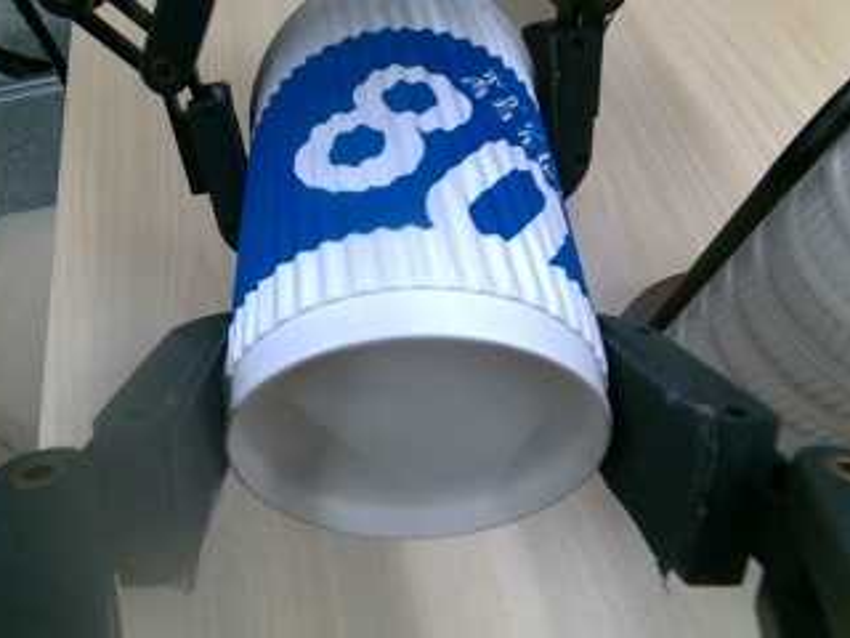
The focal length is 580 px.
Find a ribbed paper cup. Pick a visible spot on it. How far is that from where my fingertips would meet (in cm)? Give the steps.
Where the fingertips would meet: pixel (402, 362), depth ~ 11.2 cm
Ribbed paper cup: pixel (418, 405), depth ~ 8.2 cm
Ahead = object depth - fingertip depth = 8.2 - 11.2 = -3.0 cm
Right of the fingertips ~ 0.0 cm
Down from the fingertips ~ 0.4 cm
Straight-line distance = sqrt(ahead**2 + right**2 + down**2) = sqrt((-3.0)**2 + 0.0**2 + 0.4**2) = 3.0 cm
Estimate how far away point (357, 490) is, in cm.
9.5
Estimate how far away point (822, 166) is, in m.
0.14
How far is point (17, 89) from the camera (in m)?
1.28
